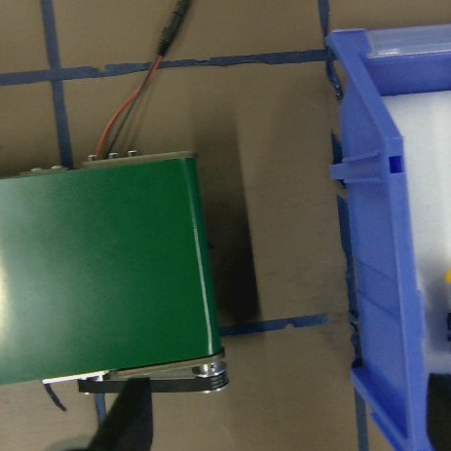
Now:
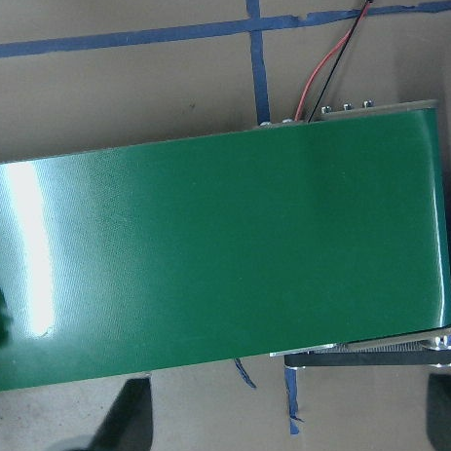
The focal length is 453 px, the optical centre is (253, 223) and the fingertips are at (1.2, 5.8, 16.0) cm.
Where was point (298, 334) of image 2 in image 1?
[67, 363]
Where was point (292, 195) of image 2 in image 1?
[56, 235]
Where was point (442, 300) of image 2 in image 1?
[208, 330]
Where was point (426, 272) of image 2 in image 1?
[190, 305]
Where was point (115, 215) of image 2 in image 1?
out of view
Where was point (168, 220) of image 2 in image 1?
out of view
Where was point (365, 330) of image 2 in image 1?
[132, 359]
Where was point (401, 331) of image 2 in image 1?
[168, 359]
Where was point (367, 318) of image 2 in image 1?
[135, 347]
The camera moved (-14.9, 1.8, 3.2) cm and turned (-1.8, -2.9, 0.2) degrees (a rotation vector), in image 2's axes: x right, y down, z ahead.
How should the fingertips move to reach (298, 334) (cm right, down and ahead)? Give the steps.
In image 1: (67, 363)
Lens distortion: small
Without the rotation = (67, 363) rotated by (1.8, 2.9, -0.2) degrees = (95, 346)
Parallax in x = 95 - 298 = -203 px
Pixels from centre = 95 - 253 = -158 px
Depth = (focal length * move right - pixels from centre * move ahead) / parallax = (453 * (-14.9) - (-158) * 3.2) / (-203) = (-6749.7 - (-505.6)) / (-203) = -6244.1 / (-203) = 30.8 cm
Right of the camera = (x - centre x) * depth / focal length = (298 - 253) * 30.8 / 453 = 3.1 cm
Down from the camera = (y - centre y) * depth / focal length = (334 - 223) * 30.8 / 453 = 7.5 cm
Offset = (right, down, depth) - fingertips = (3.1, 7.5, 30.8) - (1.2, 5.8, 16.0) = (1.9, 1.7, 14.8) cm
Is that point where the fingertips would close? no
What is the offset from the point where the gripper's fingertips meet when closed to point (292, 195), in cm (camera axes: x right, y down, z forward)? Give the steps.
In image 1: (56, 235)
Lens distortion: small
Without the rotation = (56, 235) rotated by (1.8, 2.9, -0.2) degrees = (83, 221)
Parallax in x = 83 - 292 = -209 px
Pixels from centre = 83 - 253 = -170 px
Depth = (focal length * move right - pixels from centre * move ahead) / parallax = (453 * (-14.9) - (-170) * 3.2) / (-209) = (-6749.7 - (-544)) / (-209) = -6205.7 / (-209) = 29.7 cm
Right of the camera = (x - centre x) * depth / focal length = (292 - 253) * 29.7 / 453 = 2.6 cm
Down from the camera = (y - centre y) * depth / focal length = (195 - 223) * 29.7 / 453 = -1.8 cm
Offset = (right, down, depth) - fingertips = (2.6, -1.8, 29.7) - (1.2, 5.8, 16.0) = (1.4, -7.6, 13.7) cm
Is that point where the fingertips would close? no
